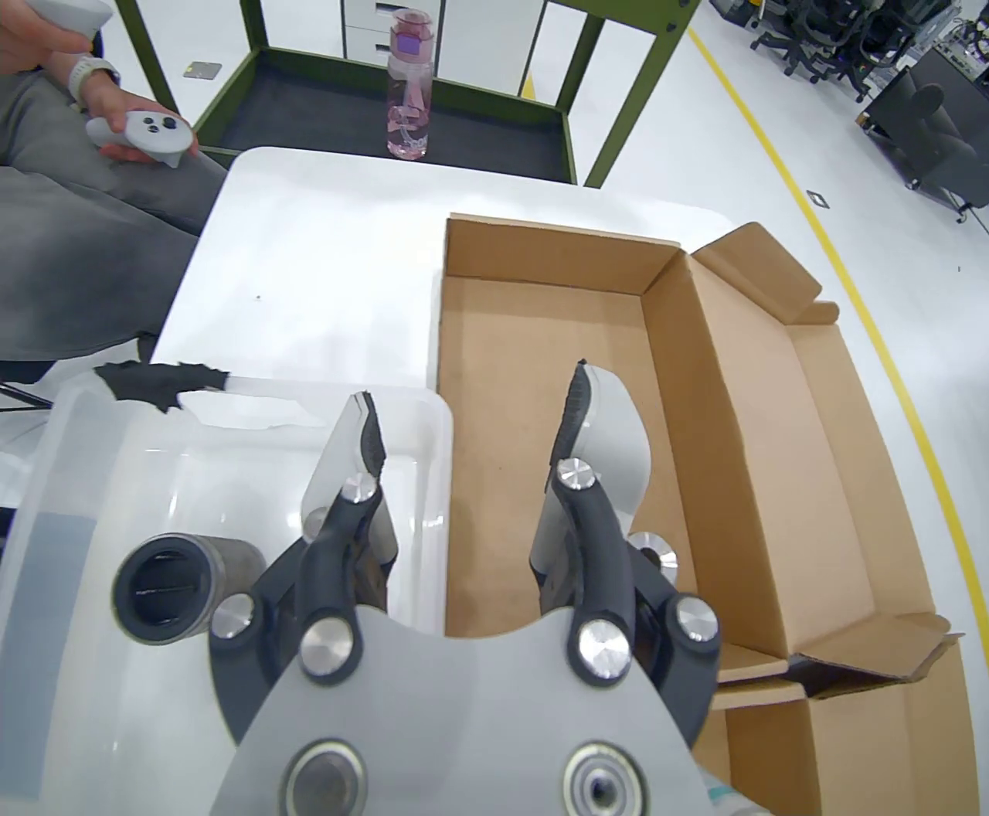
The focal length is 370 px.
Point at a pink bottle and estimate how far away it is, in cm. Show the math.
Location: (406, 91)
Edge pixels: (388, 82), (431, 86)
Size in the image = √((431 − 388)² + (86 − 82)²) = 43 px
True size ≈ 7.2 cm
Depth = focal length × true size ÷ size in the image = 370 × 7.2 ÷ 43 = 62.0 cm
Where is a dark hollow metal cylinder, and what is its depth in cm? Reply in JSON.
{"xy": [165, 589], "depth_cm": 17.6}
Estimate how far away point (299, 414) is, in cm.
21.8
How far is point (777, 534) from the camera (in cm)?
23.5
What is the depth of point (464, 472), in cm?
28.2
